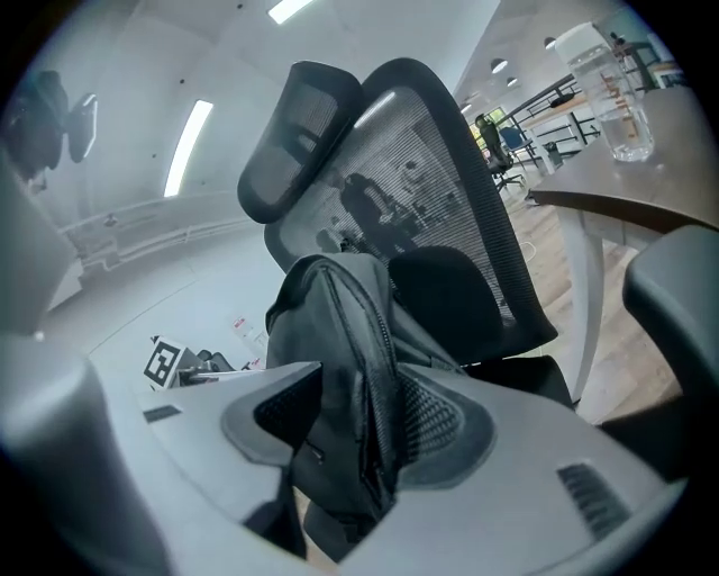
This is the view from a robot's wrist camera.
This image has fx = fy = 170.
Measured from the camera, point (425,286) is 10.9 inches away.
Between point (403,291) and point (244,303), the more distant from the lens is point (244,303).
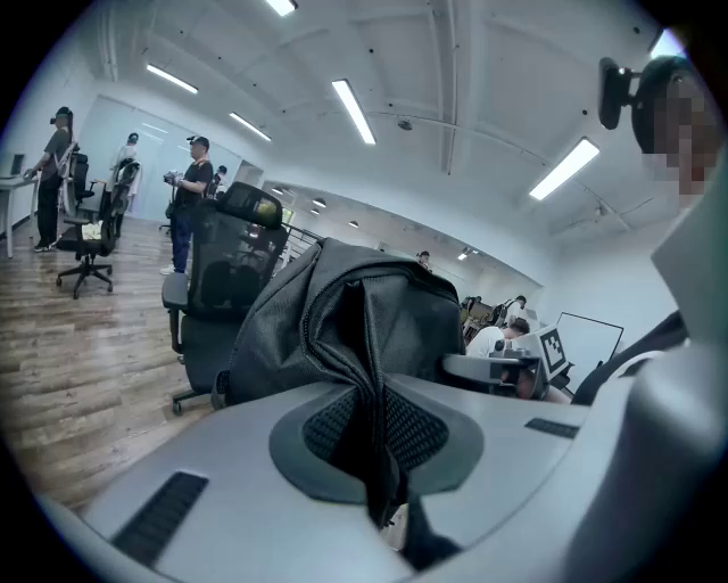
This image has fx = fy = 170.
Measured from the camera, point (515,240) is 103.2 inches away.
Between point (355,229) and point (468,262), the more distant from the lens is point (355,229).
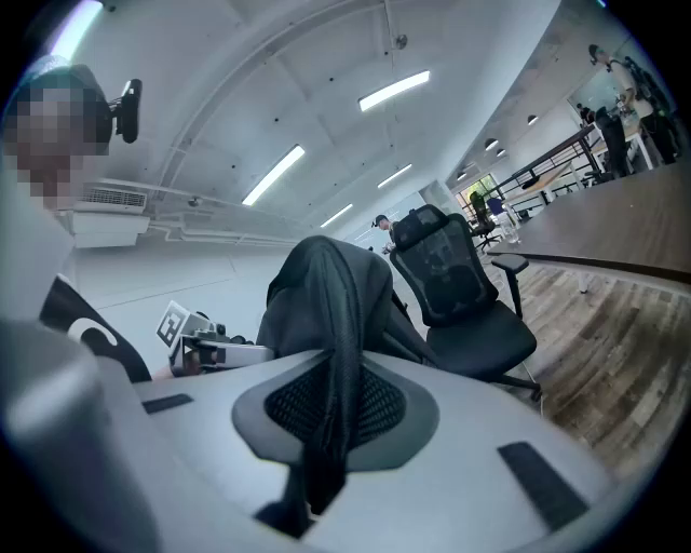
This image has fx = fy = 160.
Measured from the camera, point (390,138) is 148.2 inches away.
Between point (227,261) and point (226,312), the more distant from the lens is point (227,261).
